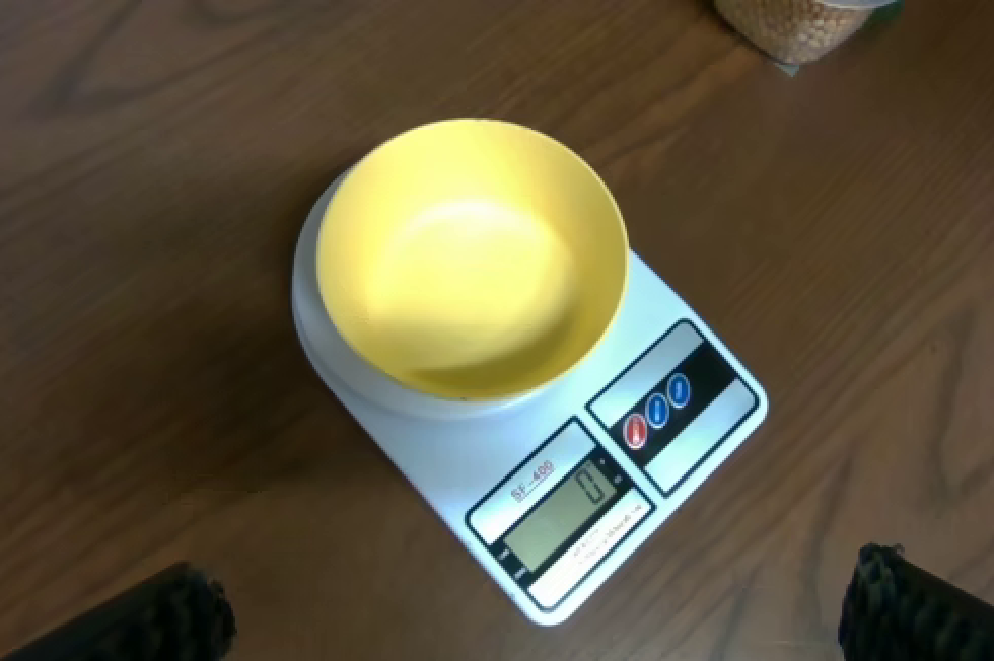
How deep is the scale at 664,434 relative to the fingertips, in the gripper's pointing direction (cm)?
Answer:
18.8 cm
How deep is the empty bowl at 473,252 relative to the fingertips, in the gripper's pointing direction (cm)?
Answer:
21.9 cm
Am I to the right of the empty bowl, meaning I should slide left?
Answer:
Yes
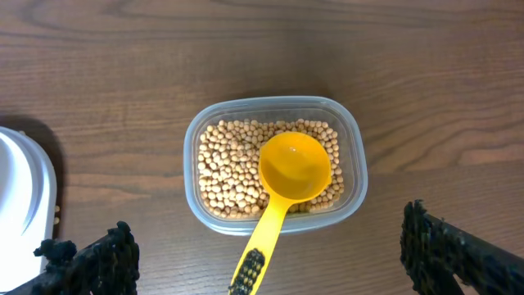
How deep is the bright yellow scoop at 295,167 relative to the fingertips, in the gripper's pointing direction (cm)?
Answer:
14.6 cm
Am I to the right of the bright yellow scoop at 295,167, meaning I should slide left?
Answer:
No
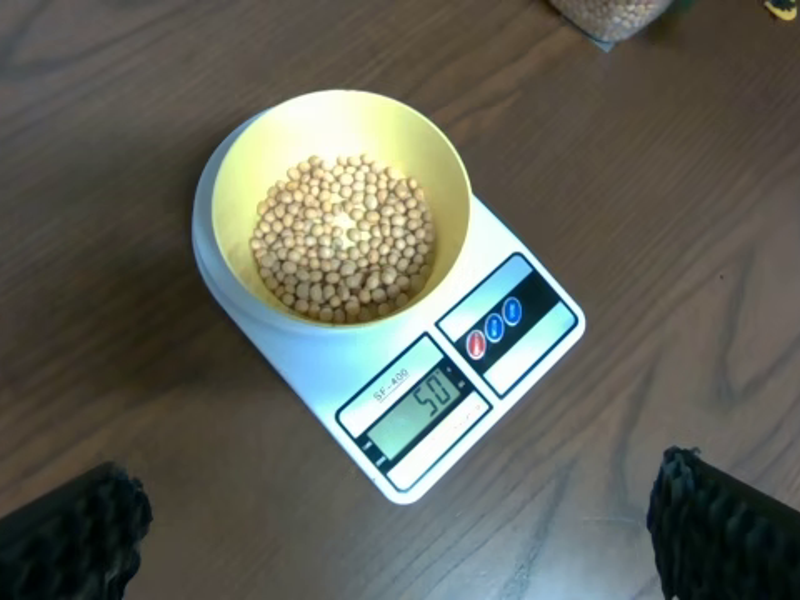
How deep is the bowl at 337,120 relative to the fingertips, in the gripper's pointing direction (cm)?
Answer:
22.2 cm
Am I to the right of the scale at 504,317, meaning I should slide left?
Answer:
No
